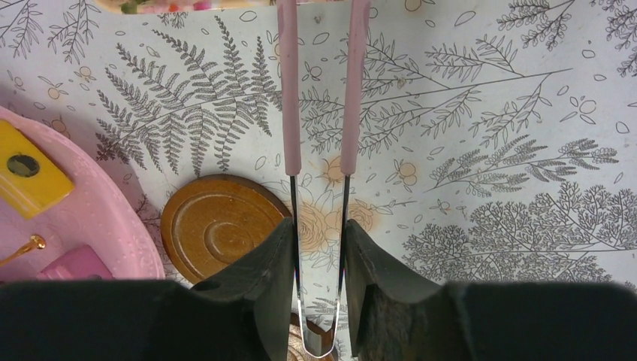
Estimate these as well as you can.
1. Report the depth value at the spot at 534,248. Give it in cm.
It's about 22.2 centimeters away.
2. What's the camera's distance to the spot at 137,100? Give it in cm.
That's 22.2 centimeters.
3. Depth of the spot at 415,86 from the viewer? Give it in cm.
About 19.2 centimeters from the camera.
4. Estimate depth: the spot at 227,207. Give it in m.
Roughly 0.236 meters from the viewpoint.
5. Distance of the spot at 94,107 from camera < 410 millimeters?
Yes
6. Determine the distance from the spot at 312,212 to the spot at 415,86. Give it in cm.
10.9 centimeters or so.
